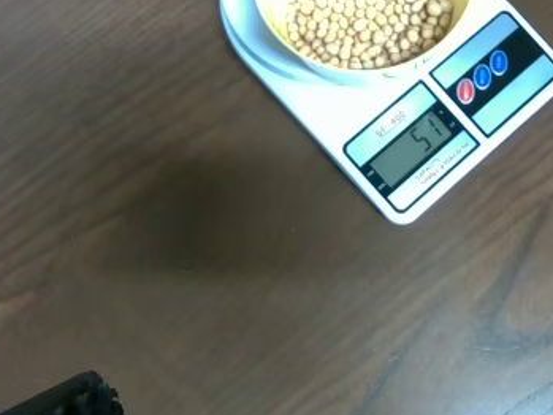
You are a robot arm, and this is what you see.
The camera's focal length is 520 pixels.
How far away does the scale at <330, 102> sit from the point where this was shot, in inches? 12.6 in or so.
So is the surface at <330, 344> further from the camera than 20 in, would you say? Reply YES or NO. NO
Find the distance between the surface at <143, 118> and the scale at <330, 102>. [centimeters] Approximately 13.0 cm.
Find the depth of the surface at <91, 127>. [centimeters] 37.3 cm from the camera.
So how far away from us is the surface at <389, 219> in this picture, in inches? Close to 12.0 in.
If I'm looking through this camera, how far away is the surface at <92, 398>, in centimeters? It's about 9.3 cm away.
